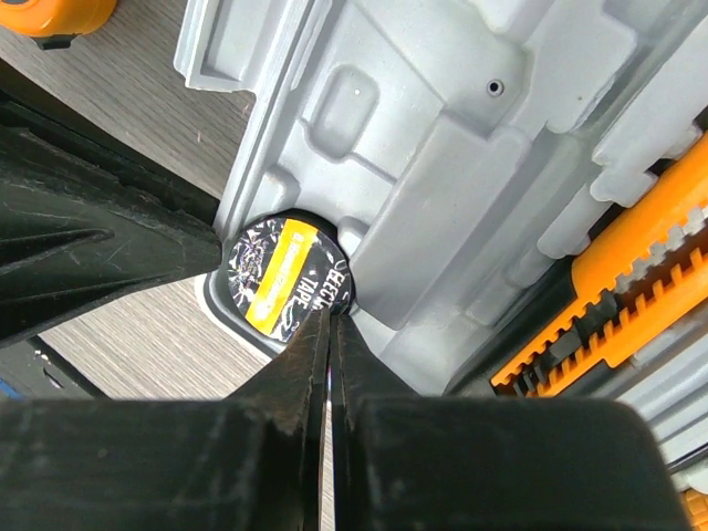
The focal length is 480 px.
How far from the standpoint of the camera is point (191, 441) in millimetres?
32

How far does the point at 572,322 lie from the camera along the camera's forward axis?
113 mm

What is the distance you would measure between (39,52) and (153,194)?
8.4cm

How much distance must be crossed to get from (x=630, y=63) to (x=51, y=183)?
119 millimetres

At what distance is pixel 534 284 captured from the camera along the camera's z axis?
0.122 meters

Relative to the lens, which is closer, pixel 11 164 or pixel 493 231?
pixel 11 164

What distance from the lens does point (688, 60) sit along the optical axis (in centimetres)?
8.4

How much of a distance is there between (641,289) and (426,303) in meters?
0.053

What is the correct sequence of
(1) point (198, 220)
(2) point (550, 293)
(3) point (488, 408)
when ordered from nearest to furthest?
(3) point (488, 408)
(2) point (550, 293)
(1) point (198, 220)

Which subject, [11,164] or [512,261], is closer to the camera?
[11,164]

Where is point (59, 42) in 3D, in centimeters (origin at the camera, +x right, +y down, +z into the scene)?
(-9.8, -7.4, 15.4)

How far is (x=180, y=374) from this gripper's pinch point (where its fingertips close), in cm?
10.7

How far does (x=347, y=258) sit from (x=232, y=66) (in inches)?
2.32

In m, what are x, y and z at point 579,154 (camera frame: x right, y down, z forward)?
(0.048, -0.024, 0.103)

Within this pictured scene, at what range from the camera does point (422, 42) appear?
103 mm

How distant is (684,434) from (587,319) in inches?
1.45

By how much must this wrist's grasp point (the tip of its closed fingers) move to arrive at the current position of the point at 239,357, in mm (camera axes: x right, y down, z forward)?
(-40, 21, 49)

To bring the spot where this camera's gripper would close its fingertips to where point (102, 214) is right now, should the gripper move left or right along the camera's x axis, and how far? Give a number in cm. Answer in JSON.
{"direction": "left", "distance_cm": 5.0}

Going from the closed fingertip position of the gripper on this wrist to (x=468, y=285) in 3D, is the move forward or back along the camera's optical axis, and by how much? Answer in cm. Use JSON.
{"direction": "back", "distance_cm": 1.8}

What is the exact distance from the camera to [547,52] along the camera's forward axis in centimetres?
9.4

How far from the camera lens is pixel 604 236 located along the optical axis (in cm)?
10.5

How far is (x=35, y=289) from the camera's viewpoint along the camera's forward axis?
0.389 feet

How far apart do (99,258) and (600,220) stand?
121mm

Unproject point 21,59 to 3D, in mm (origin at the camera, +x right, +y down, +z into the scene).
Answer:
(-120, -74, 167)

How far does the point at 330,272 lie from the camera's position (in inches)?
5.34

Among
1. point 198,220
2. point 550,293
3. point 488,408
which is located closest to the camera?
point 488,408

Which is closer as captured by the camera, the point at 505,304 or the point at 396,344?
the point at 505,304
